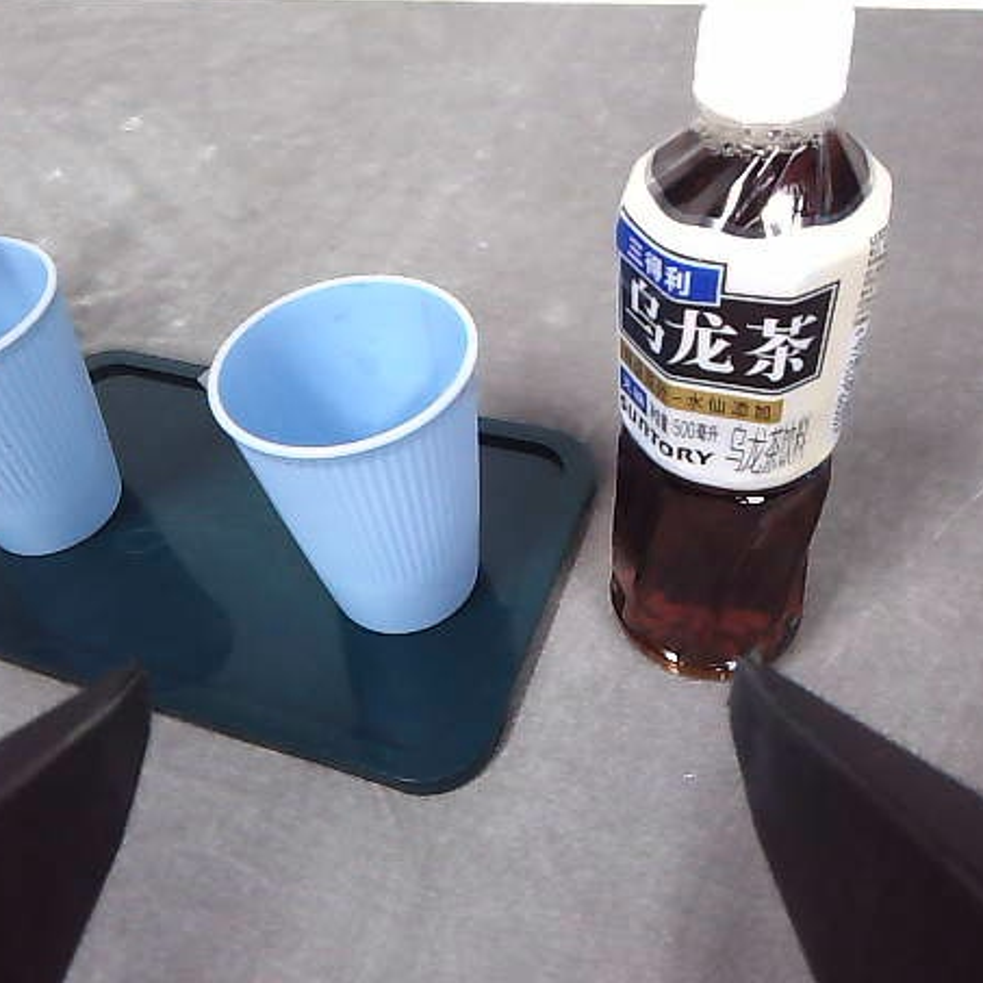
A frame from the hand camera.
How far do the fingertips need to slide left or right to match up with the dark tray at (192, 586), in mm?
Left: 94 mm

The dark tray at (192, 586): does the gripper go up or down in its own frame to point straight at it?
Down

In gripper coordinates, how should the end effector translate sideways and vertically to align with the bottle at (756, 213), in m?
Right: 0.065 m, then up: 0.046 m

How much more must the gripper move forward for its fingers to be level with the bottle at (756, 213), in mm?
Around 105 mm

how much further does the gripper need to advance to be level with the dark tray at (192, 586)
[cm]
Around 22.6 cm

